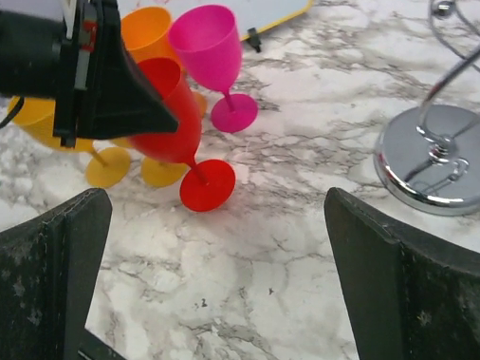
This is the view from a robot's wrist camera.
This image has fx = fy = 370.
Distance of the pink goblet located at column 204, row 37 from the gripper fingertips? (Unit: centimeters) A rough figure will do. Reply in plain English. Straight-line range from the fingertips to the pink goblet located at column 204, row 37: 38 centimeters.
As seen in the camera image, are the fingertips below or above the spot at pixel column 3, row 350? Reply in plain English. The fingertips appear above the spot at pixel column 3, row 350 in the camera image.
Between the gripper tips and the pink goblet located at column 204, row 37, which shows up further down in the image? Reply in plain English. The gripper tips are further down in the image.
